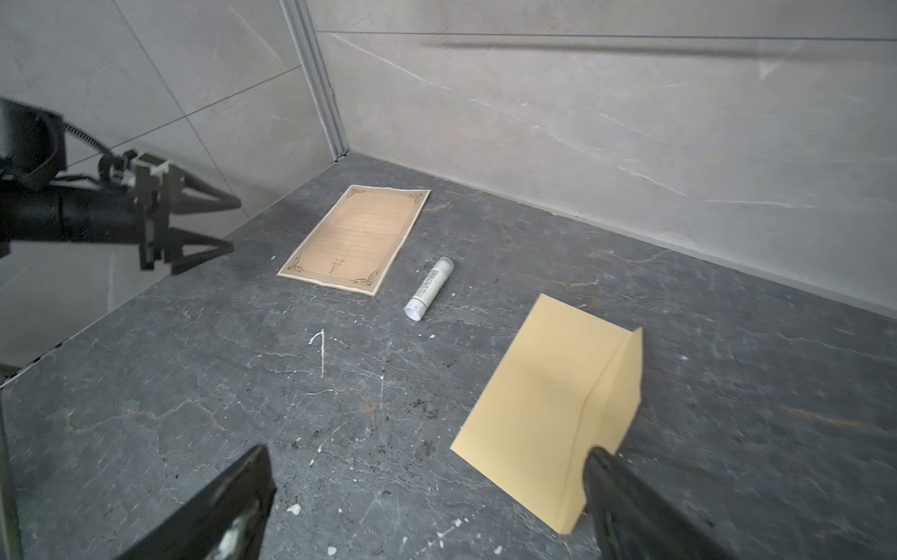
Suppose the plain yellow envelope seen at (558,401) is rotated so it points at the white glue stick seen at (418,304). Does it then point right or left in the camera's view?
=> Left
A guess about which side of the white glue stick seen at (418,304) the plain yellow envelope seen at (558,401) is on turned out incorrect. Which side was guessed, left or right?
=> Left
